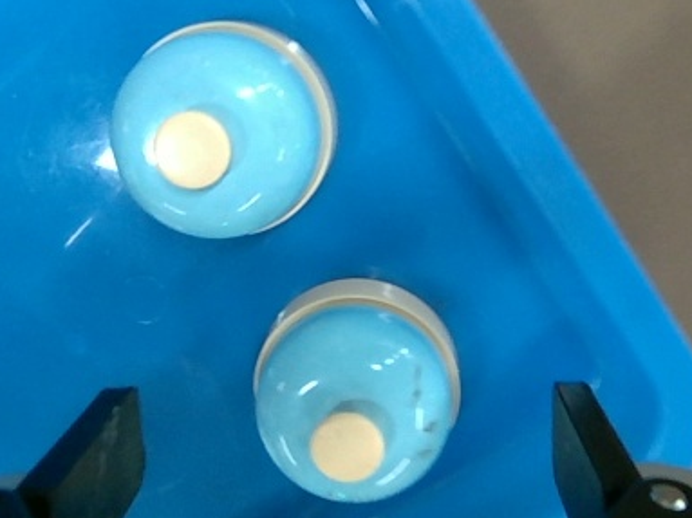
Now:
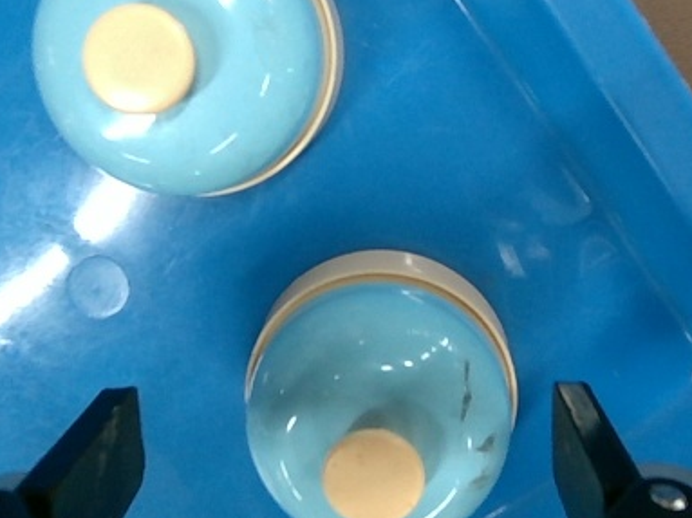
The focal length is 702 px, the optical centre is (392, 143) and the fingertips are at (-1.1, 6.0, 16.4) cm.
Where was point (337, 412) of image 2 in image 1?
[322, 400]
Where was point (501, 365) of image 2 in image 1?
[445, 369]
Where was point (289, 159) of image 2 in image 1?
[294, 210]
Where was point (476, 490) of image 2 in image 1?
[422, 460]
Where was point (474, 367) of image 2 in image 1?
[423, 370]
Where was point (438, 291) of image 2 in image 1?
[400, 312]
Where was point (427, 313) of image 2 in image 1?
[391, 329]
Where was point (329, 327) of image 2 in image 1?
[319, 337]
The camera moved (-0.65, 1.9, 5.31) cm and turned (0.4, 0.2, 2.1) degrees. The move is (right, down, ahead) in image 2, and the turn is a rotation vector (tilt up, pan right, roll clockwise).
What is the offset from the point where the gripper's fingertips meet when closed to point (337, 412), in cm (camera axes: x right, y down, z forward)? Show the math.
Same point in image 1: (322, 400)
Lens distortion: small
Corrected for the turn = (322, 400) rotated by (-0.4, -0.2, -2.1) degrees = (329, 408)
Parallax in x = 329 - 337 = -8 px, too small to triangulate
Depth ≈ 13.9 cm
Right of the camera = (x - centre x) · depth / focal length = (337 - 392) · 13.9 / 702 = -1.1 cm
Down from the camera = (y - centre y) · depth / focal length = (412 - 143) · 13.9 / 702 = 5.3 cm
Offset = (right, down, depth) - fingertips = (-1.1, 5.3, 13.9) - (-1.1, 6.0, 16.4) = (0.0, -0.7, -2.5) cm
Between the fingers? yes
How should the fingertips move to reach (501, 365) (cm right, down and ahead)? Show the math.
Same point in image 1: (445, 369)
Lens distortion: small
Corrected for the turn = (445, 369) rotated by (-0.4, -0.2, -2.1) degrees = (451, 372)
Parallax in x = 451 - 501 = -50 px
Pixels from centre = 451 - 392 = 59 px
Depth = (focal length · move right - pixels from centre · move ahead) / parallax = (702 · (-0.65) - 59 · 5.31) / (-50) = (-456.3 - 313.29) / (-50) = -769.59 / (-50) = 15.4 cm
Right of the camera = (x - centre x) · depth / focal length = (501 - 392) · 15.4 / 702 = 2.4 cm
Down from the camera = (y - centre y) · depth / focal length = (365 - 143) · 15.4 / 702 = 4.9 cm
Offset = (right, down, depth) - fingertips = (2.4, 4.9, 15.4) - (-1.1, 6.0, 16.4) = (3.5, -1.1, -1.0) cm
Between the fingers? maybe
